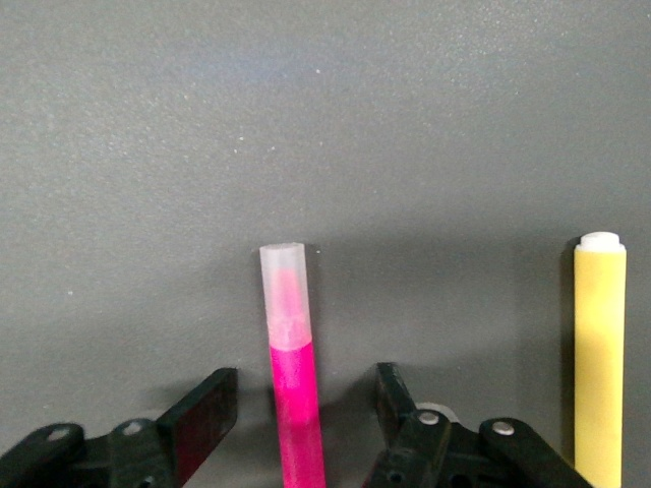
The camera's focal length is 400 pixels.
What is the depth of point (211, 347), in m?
0.144
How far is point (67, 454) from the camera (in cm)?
9.7
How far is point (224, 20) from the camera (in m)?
0.129
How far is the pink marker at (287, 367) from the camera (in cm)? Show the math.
Real size ~ 1.6 cm
Endpoints: (270, 369), (315, 364)
Size in the image = sqrt((315 - 270)**2 + (369 - 364)**2) = 45 px
Depth = focal length * real size / size in the image = 400 * 1.6 / 45 = 14.2 cm
